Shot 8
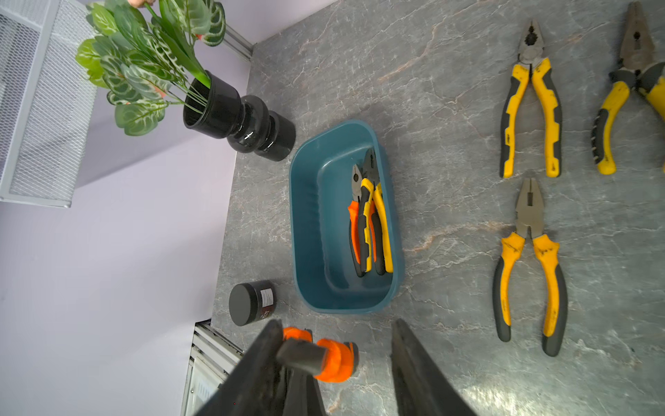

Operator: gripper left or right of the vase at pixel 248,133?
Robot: right
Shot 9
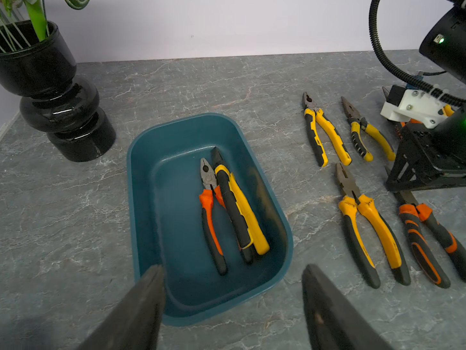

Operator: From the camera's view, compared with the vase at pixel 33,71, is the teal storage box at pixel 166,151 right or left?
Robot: right
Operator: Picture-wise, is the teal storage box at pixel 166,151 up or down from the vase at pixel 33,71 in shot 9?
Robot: down
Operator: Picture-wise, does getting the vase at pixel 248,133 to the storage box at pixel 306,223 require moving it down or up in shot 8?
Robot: down
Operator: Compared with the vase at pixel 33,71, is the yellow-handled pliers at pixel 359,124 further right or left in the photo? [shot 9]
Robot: right
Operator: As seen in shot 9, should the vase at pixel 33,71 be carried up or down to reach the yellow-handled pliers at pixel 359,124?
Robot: down
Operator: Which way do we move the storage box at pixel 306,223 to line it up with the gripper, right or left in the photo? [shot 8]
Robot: right
